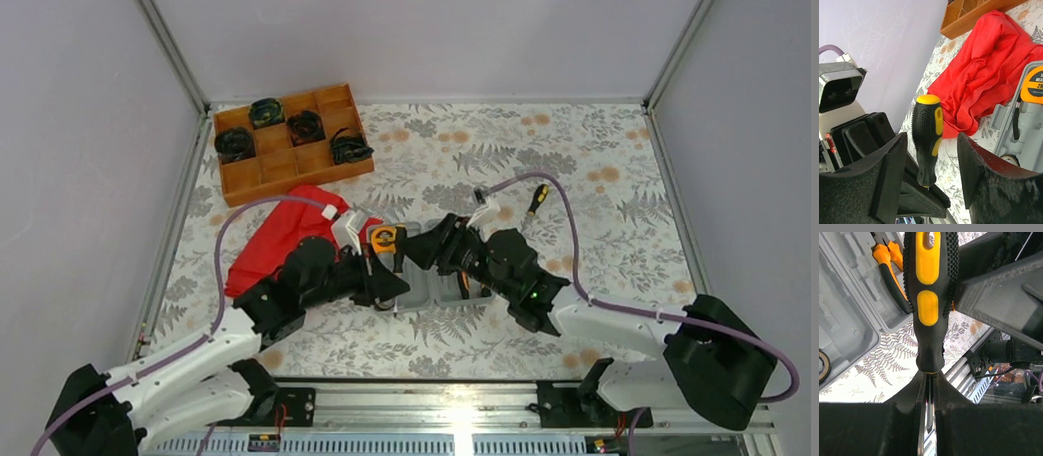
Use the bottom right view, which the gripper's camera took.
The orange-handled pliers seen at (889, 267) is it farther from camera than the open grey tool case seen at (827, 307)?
Yes

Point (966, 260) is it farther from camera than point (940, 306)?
Yes

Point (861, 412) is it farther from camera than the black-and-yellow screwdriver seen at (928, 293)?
No

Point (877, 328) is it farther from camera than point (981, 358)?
No

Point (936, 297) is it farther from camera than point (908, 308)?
No

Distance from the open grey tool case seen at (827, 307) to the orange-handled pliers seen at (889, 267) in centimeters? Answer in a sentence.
The distance is about 10.7 centimeters.

